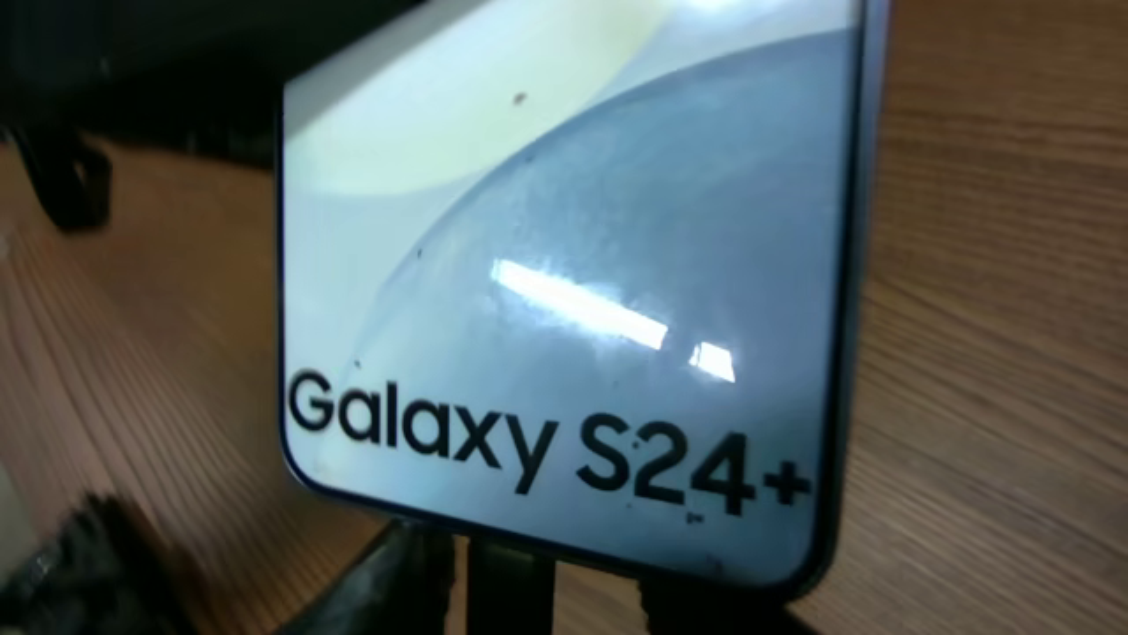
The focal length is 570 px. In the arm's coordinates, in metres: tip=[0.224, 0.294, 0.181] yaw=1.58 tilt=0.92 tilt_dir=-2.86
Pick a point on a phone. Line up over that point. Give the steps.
Phone: at (573, 166)
Going straight down, the gripper lands at: (558, 525)
Offset right in the image ≈ 0.018 m
Offset up in the image ≈ 0.032 m
Image right, in the arm's axes = (cos(yaw), sin(yaw)) = (cos(1.58), sin(1.58)) = (-0.009, 1.000)
Image up, in the arm's axes = (-sin(yaw), cos(yaw)) = (-1.000, -0.009)
Move = offset right × image right + offset up × image up = 0.018 × (-0.009, 1.000) + 0.032 × (-1.000, -0.009) = (-0.032, 0.018) m
Goal = tip + move = (0.224, 0.294) + (-0.032, 0.018) = (0.192, 0.312) m
Distance to move = √((-0.032)² + 0.018²) = 0.037 m
Already lined up (within 0.02 m)? 0.037 ≥ 0.02, so no
